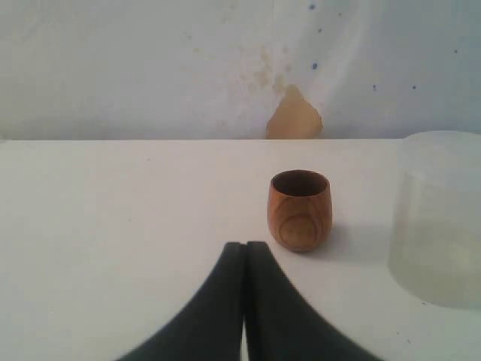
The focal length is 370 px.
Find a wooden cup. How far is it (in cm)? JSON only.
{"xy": [300, 209], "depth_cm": 39.7}
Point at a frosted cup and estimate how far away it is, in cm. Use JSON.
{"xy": [439, 219], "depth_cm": 32.0}
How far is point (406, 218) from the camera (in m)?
0.353
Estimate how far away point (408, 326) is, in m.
0.329
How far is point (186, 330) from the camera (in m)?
0.069
